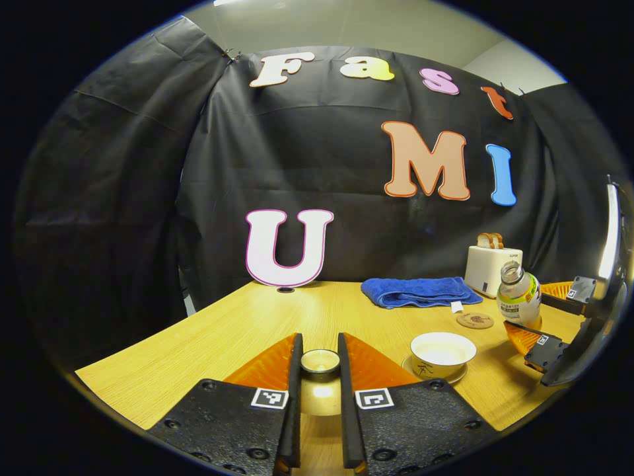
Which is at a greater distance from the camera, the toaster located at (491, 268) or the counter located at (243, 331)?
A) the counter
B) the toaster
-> B
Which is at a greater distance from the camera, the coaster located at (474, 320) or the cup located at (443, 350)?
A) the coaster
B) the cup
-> A
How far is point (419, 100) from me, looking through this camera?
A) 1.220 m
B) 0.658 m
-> B
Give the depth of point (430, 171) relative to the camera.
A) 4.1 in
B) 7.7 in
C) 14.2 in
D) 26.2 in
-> D
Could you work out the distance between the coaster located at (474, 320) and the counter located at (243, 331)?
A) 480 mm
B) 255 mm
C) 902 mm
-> A
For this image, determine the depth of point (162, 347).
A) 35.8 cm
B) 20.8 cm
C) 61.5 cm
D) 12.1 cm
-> B
